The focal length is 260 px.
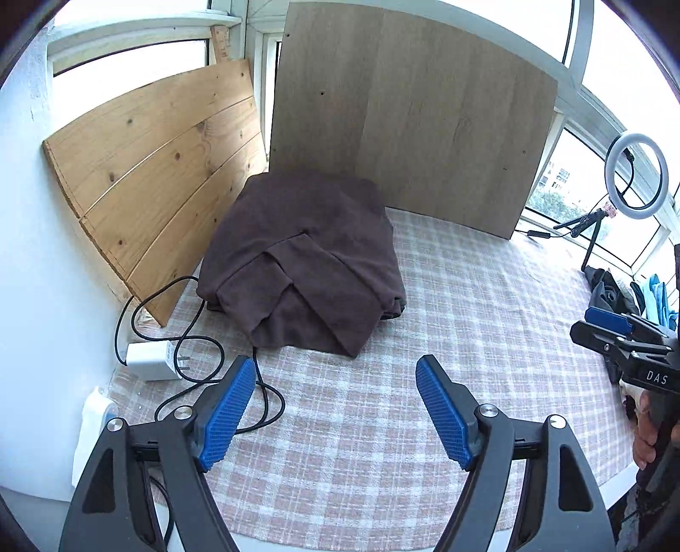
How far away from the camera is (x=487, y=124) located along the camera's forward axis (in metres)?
0.389

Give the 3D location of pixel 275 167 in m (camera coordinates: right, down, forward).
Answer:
(-0.127, -0.255, 0.511)

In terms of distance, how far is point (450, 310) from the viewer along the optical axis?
0.354 meters

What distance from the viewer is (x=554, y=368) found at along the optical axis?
30.3 cm

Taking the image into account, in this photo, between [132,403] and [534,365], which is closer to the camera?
[132,403]

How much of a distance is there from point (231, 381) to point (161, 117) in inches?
13.93

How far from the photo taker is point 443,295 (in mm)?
370

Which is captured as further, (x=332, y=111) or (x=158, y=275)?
(x=332, y=111)

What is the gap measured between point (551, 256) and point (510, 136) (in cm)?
31.6

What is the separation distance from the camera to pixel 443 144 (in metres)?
0.436

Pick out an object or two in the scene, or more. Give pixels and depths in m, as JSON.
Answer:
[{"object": "checked cloth", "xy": [468, 306], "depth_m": 0.364}, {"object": "brown garment", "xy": [304, 263], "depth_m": 0.321}, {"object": "wooden boards", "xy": [162, 170], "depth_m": 0.271}]

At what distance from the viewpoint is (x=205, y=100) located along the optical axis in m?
0.312

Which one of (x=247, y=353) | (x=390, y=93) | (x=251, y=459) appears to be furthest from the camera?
(x=390, y=93)

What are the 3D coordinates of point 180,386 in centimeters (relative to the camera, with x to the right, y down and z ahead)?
(-17.3, 11.1, 24.3)

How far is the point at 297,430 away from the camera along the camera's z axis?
0.232 m

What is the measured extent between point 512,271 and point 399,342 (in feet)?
1.022

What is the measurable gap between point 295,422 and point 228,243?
0.766 feet

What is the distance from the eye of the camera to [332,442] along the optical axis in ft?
0.747
